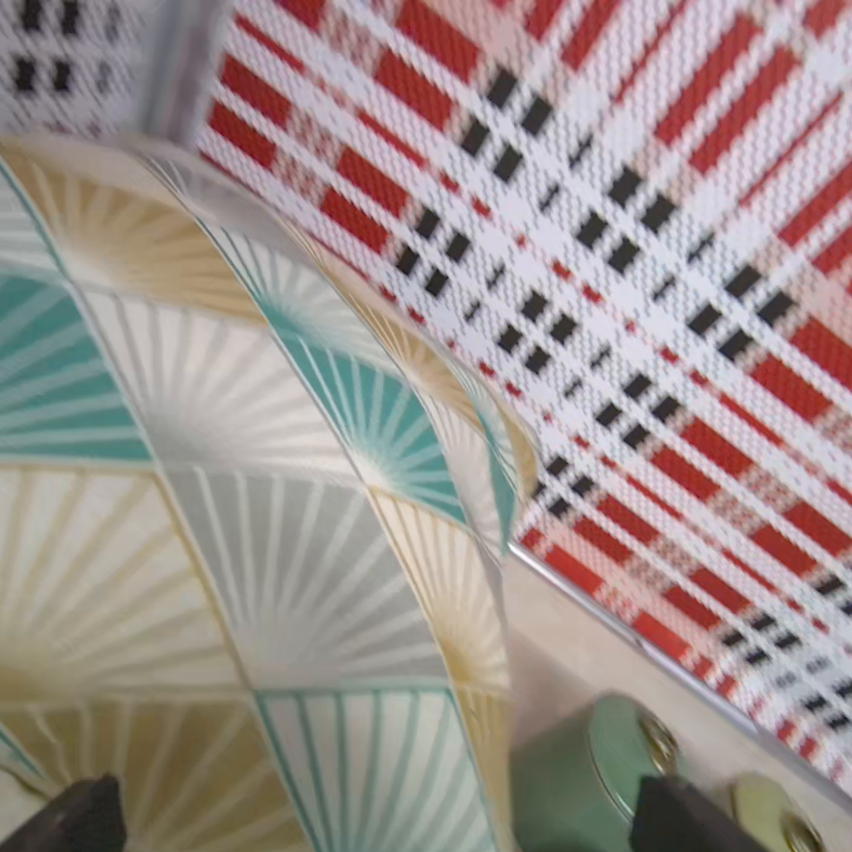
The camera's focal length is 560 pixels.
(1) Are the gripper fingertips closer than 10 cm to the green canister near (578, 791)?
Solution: No
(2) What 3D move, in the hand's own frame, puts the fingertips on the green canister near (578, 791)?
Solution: Right by 11.4 cm / down by 19.4 cm / forward by 14.5 cm
